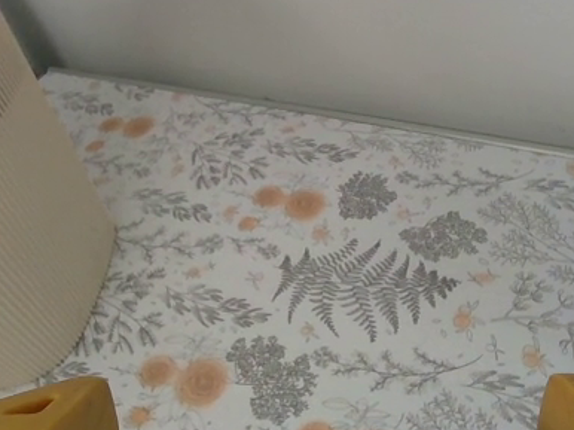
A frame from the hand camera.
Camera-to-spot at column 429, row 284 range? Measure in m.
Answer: ~0.487 m.
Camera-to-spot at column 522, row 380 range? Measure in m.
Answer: ~0.417 m.
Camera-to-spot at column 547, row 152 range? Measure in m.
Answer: ~0.552 m.
